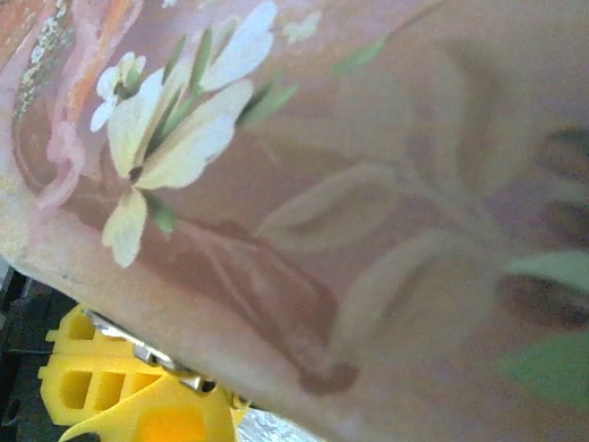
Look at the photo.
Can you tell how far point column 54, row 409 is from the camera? approx. 123 millimeters
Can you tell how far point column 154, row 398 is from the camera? approx. 73 millimeters
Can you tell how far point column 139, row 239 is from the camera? approx. 80 millimeters
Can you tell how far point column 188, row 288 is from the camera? approx. 73 millimeters
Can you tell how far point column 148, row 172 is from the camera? approx. 83 millimeters
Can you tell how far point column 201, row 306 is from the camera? approx. 71 millimeters
